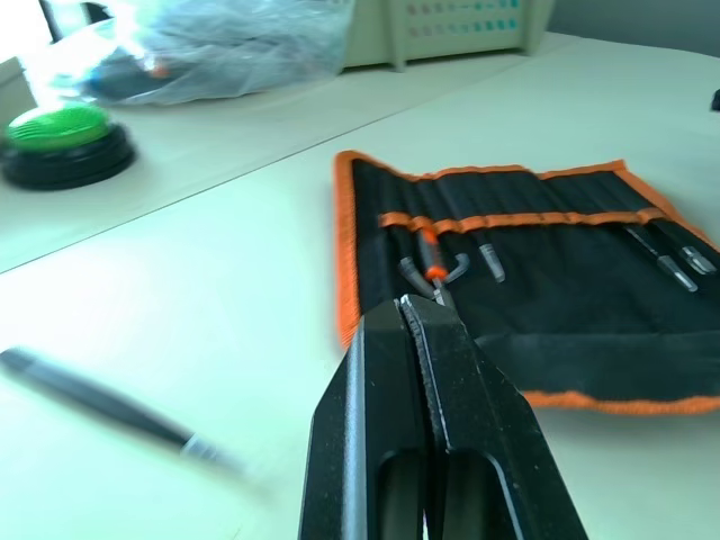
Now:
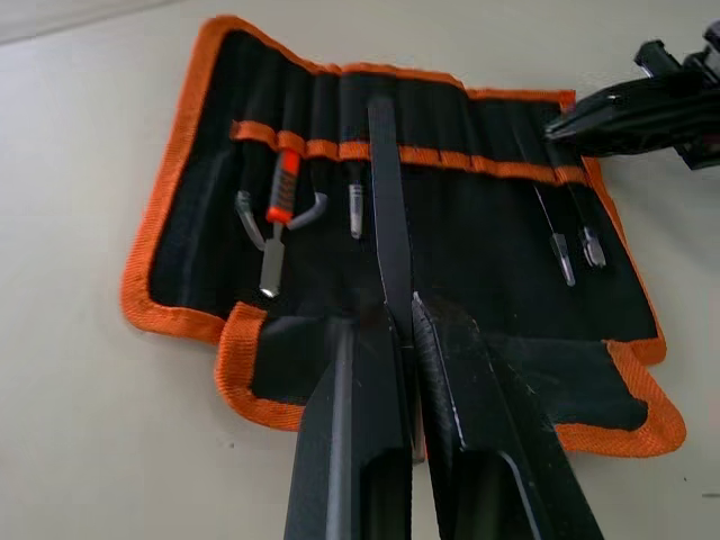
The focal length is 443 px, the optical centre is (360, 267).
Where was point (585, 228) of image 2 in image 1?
[684, 248]
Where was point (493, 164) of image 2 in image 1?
[585, 216]
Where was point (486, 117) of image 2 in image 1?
[562, 188]
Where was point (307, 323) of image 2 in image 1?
[497, 339]
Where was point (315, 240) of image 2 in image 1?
[472, 285]
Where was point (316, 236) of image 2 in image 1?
[472, 283]
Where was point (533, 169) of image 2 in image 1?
[619, 215]
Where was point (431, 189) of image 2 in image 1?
[544, 240]
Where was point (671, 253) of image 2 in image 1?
out of view
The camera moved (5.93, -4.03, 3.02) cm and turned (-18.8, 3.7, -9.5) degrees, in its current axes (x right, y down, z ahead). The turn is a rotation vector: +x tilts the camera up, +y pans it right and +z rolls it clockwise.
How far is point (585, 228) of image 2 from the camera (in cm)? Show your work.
Match in image 1: (684, 248)
Lens distortion: small
Without the rotation = (684, 248) rotated by (18.8, -3.7, 9.5) degrees = (667, 154)
Shift in x = 667 − 585 = 82 px
Pixels from centre = 667 − 360 = 307 px
Depth = (focal length × move right − pixels from centre × move ahead) ÷ shift = (443 × 5.93 − 307 × 3.02) ÷ 82 = (2626.99 − 927.14) ÷ 82 = 1699.85 ÷ 82 = 20.7 cm
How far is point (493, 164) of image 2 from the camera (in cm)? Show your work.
Match in image 1: (585, 216)
Lens distortion: small
Without the rotation = (585, 216) rotated by (18.8, -3.7, 9.5) degrees = (585, 102)
Shift in x = 585 − 493 = 92 px
Pixels from centre = 585 − 360 = 225 px
Depth = (focal length × move right − pixels from centre × move ahead) ÷ shift = (443 × 5.93 − 225 × 3.02) ÷ 92 = (2626.99 − 679.5) ÷ 92 = 1947.49 ÷ 92 = 21.2 cm
